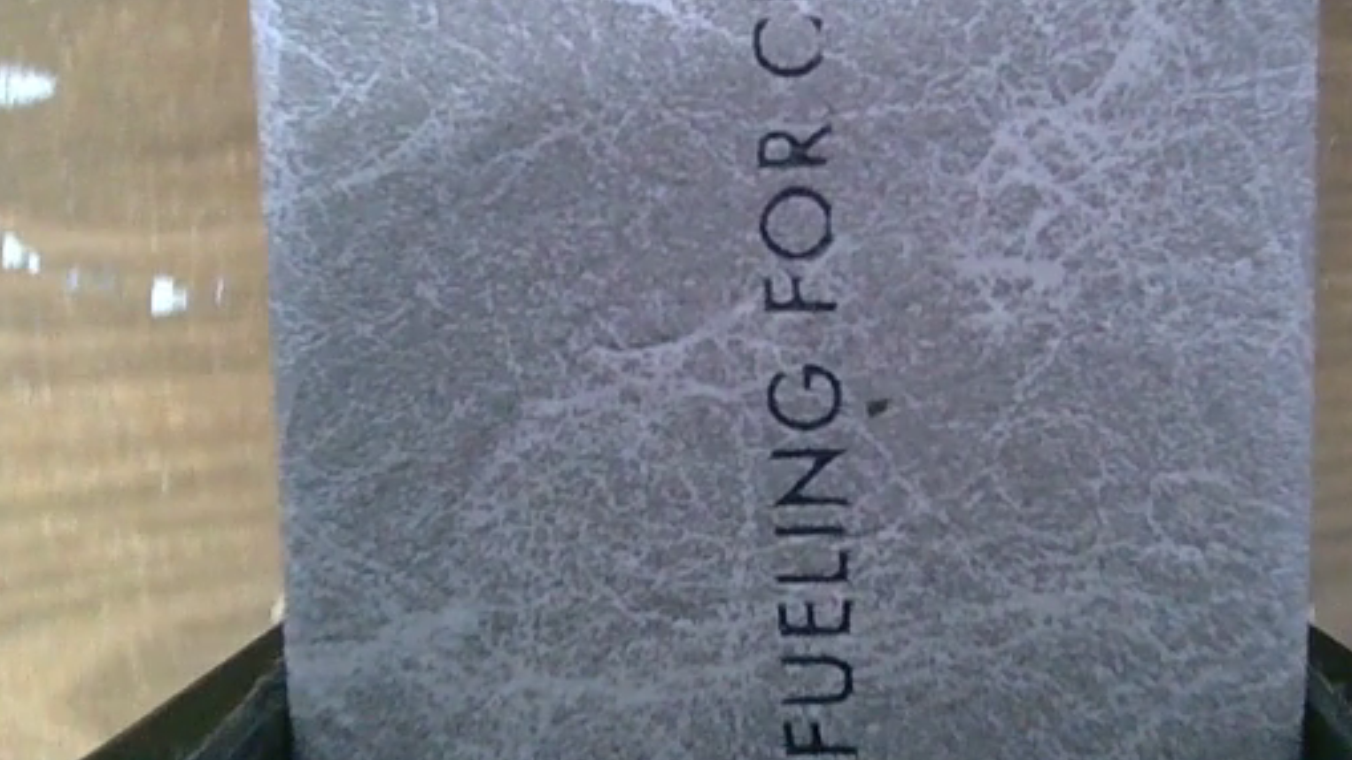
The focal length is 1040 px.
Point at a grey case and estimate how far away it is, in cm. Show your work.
Position in the image: (787, 30)
Endpoints: (272, 268), (1308, 268)
Size in pixels = 1308 - 272 = 1036 px
Real size ≈ 6.2 cm
Distance = focal length * real size / size in pixels = 1040 * 6.2 / 1036 = 6.2 cm
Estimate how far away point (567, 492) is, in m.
0.063
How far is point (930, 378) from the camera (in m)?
0.062
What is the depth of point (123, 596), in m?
0.110
